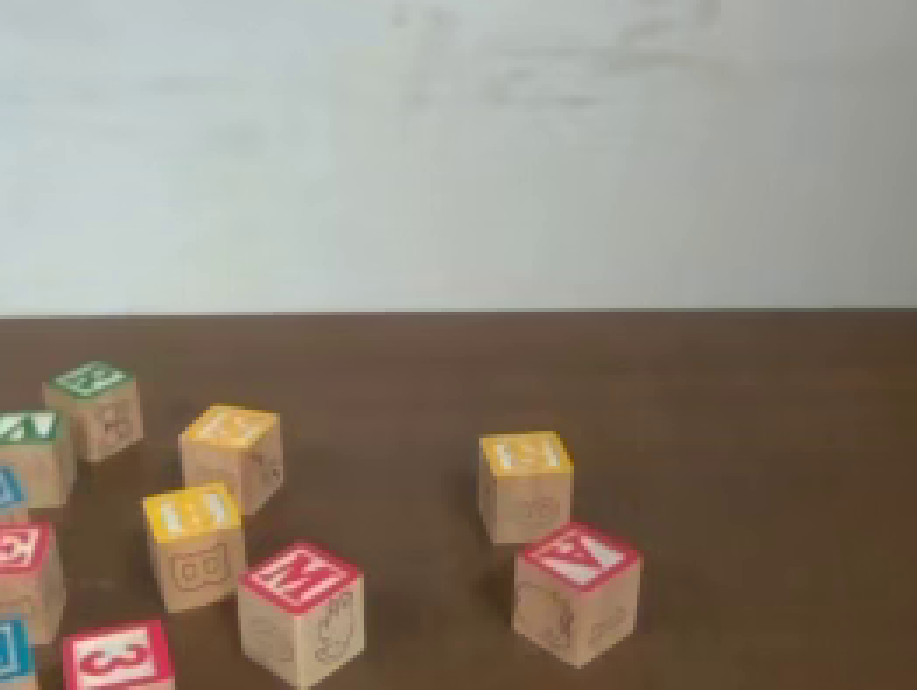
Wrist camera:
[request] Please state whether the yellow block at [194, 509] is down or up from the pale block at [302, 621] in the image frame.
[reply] up
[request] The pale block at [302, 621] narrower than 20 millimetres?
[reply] no
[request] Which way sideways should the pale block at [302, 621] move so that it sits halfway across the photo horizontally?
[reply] right
